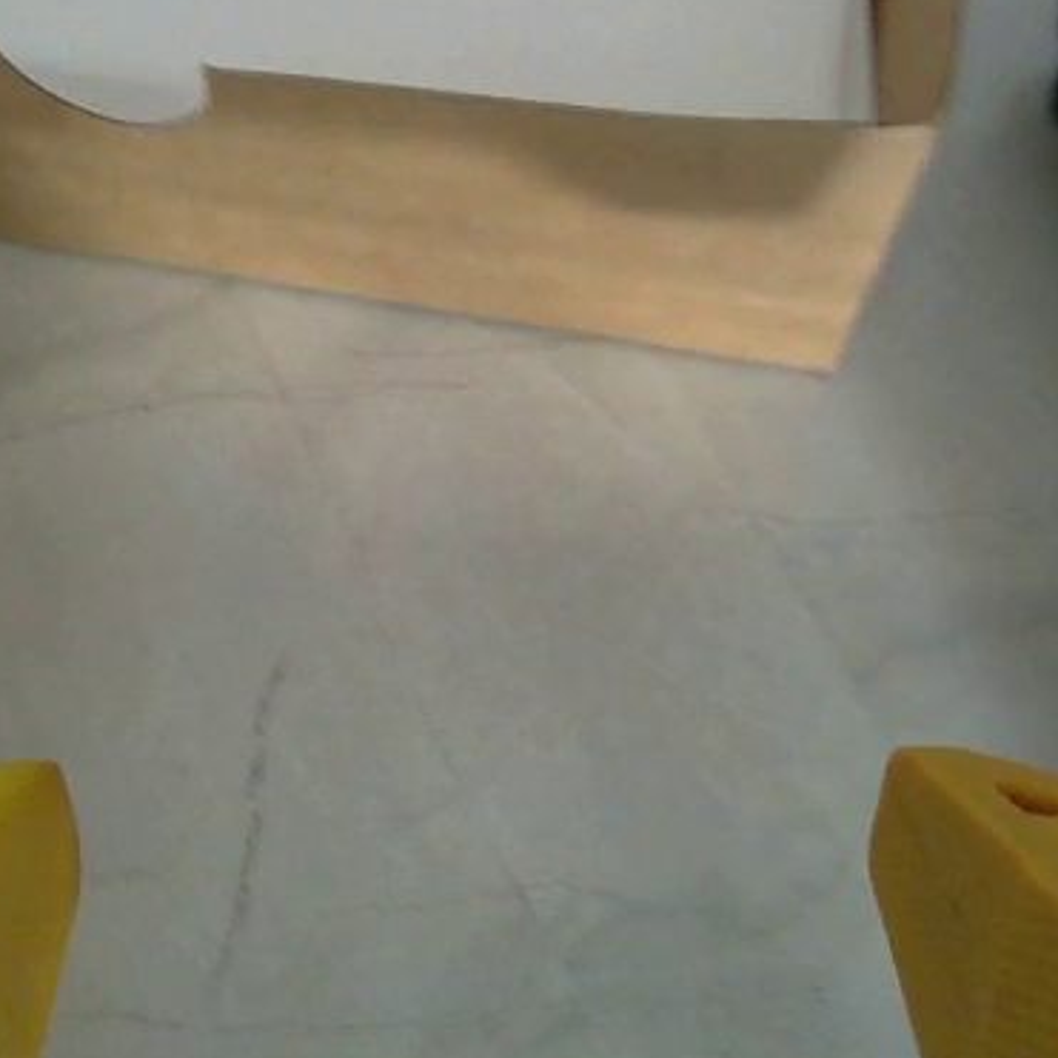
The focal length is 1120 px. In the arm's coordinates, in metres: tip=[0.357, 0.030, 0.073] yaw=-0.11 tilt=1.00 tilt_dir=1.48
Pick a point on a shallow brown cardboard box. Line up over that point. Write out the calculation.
Shallow brown cardboard box: pixel (700, 235)
Where the gripper would land: (489, 909)
Gap right in the picture: about 0.032 m
Gap up in the picture: about 0.079 m
Picture right, in the arm's axes = (cos(yaw), sin(yaw)) = (cos(-0.11), sin(-0.11)) = (0.994, -0.110)
Picture up, in the arm's axes = (-sin(yaw), cos(yaw)) = (0.110, 0.994)
Move = gap right * picture right + gap up * picture up = 0.032 * (0.994, -0.110) + 0.079 * (0.110, 0.994) = (0.040, 0.075) m
New position = tip + move = (0.357, 0.030) + (0.040, 0.075) = (0.397, 0.105) m
Distance to move = sqrt(0.040^2 + 0.075^2) = 0.085 m
Already lined up (within 0.02 m)? 0.085 >= 0.02, so no
